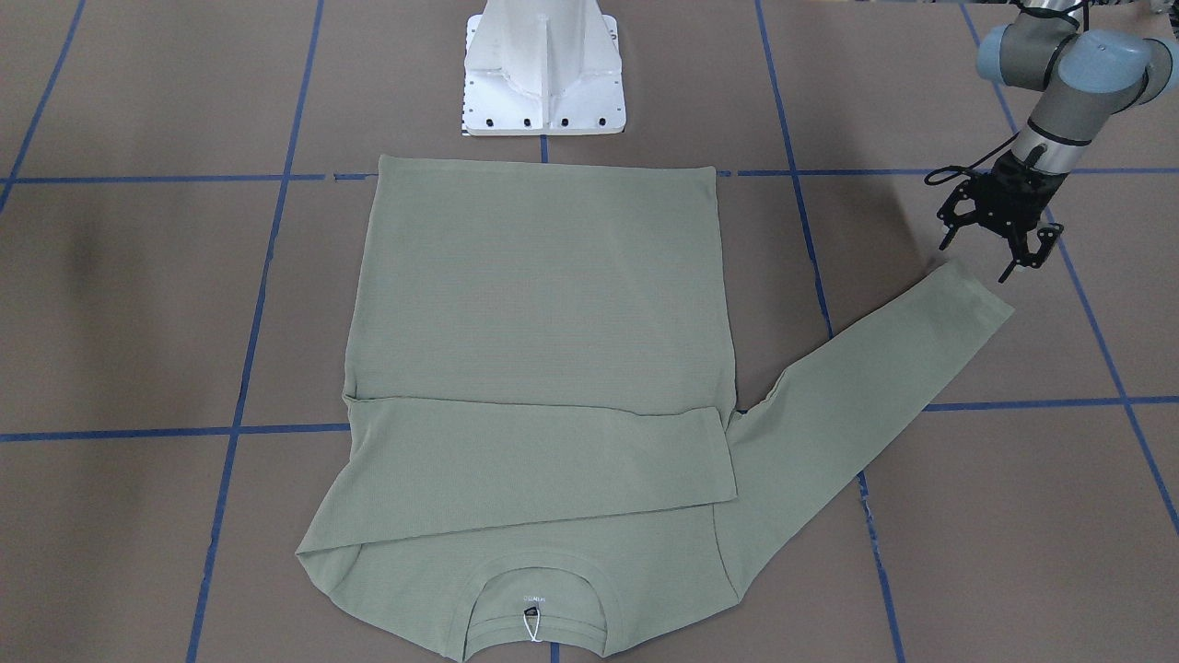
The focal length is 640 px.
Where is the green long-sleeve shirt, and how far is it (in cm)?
(553, 457), 80.8 cm
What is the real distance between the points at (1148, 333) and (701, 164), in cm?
69.7
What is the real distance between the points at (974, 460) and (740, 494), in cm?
32.2
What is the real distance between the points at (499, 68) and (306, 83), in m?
0.324
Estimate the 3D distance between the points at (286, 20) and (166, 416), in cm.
72.5
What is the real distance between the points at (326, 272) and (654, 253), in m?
0.475
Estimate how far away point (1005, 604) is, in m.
0.760
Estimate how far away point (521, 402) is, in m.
0.835
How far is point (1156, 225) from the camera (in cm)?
101.5
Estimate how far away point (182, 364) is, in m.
0.844
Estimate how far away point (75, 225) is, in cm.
92.3
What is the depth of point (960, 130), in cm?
107.8
